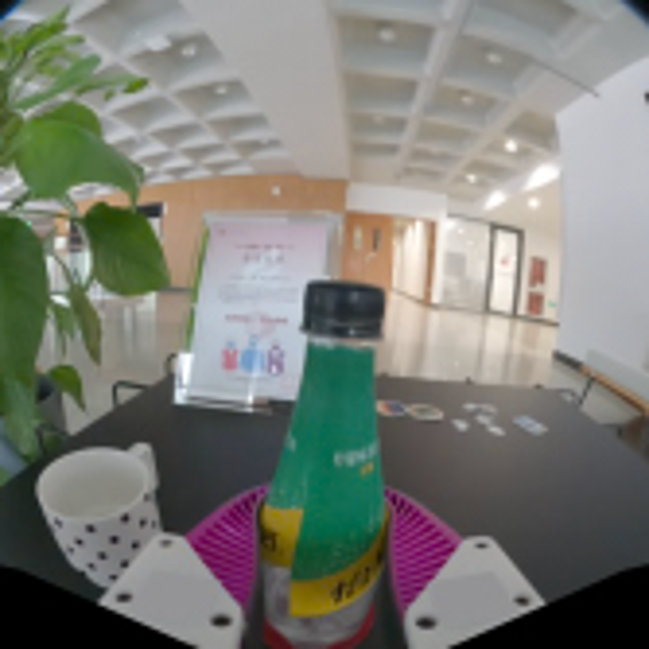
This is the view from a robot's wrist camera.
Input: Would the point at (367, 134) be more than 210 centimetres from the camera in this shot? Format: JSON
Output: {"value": true}
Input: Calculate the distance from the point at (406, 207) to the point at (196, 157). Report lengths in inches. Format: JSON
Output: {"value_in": 171.5}
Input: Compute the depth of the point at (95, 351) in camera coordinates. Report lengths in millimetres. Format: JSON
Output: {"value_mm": 576}
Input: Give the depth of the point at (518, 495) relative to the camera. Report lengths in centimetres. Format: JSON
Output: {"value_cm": 30.6}
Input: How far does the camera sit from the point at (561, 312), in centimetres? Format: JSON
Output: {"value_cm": 296.1}
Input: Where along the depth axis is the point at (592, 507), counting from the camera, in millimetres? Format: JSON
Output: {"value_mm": 256}
